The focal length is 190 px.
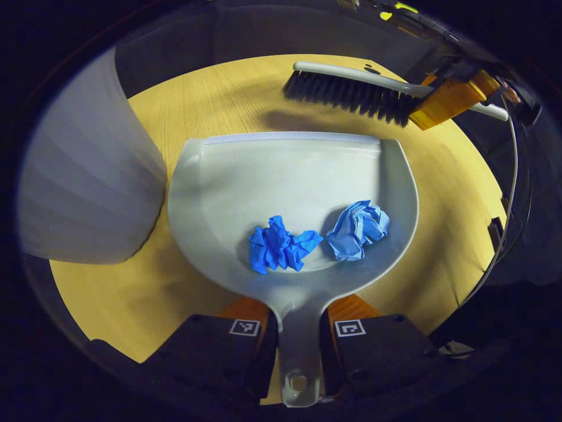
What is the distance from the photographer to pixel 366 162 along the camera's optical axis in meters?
0.143

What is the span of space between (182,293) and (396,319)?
15.9cm

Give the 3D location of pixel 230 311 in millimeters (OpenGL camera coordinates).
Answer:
(-30, -65, -90)

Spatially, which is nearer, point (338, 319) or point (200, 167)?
point (338, 319)

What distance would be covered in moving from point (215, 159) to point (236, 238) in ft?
0.245

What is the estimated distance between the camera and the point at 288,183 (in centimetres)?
14.2

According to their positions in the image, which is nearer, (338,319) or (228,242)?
(338,319)

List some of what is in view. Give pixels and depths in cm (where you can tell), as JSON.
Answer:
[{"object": "dustpan", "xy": [297, 176], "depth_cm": 14.2}, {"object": "lighter paper ball", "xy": [359, 230]}, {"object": "darker paper ball", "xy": [280, 246]}]

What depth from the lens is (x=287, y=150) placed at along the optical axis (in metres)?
0.143

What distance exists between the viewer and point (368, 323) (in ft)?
0.215

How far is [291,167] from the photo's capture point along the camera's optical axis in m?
0.143

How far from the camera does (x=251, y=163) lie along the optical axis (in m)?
0.143

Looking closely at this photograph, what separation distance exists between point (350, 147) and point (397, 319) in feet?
0.475

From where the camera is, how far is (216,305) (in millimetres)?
131

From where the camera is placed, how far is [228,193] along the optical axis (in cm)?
14.1

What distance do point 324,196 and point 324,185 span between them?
1.0 cm

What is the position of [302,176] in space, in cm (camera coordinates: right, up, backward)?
(1.6, 3.0, -14.2)
